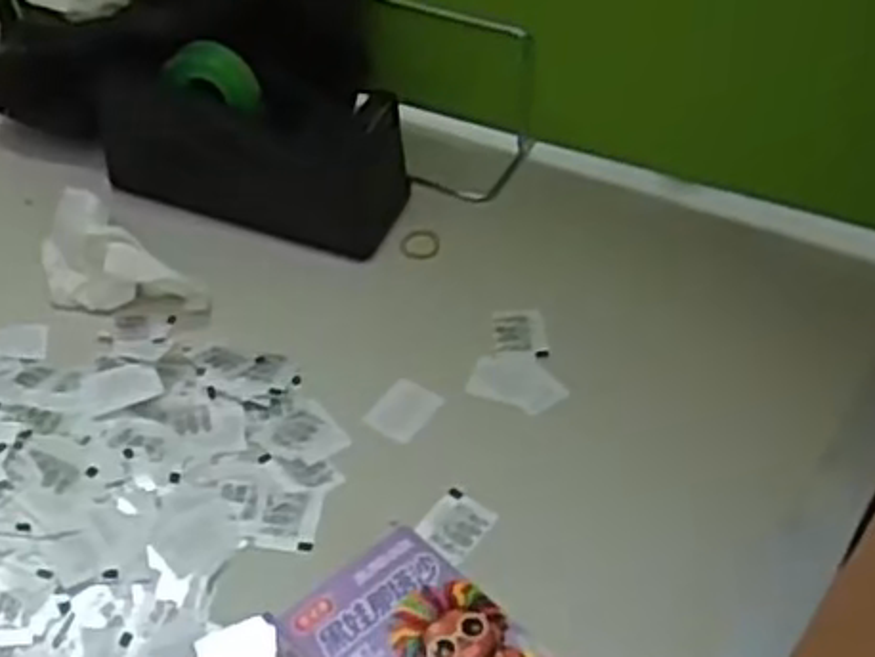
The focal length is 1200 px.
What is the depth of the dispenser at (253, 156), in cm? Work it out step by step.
Endpoints: (105, 156), (410, 180)
Physical size ≈ 15.2 cm
Apparent size = √((410 − 105)² + (180 − 156)²) = 306 px
Depth = focal length × physical size ÷ apparent size = 1200 × 15.2 ÷ 306 = 59.6 cm
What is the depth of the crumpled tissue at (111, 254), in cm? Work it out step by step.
Endpoints: (64, 190), (207, 310)
Physical size ≈ 8.9 cm
Apparent size = √((207 − 64)² + (310 − 190)²) = 187 px
Depth = focal length × physical size ÷ apparent size = 1200 × 8.9 ÷ 187 = 57.1 cm
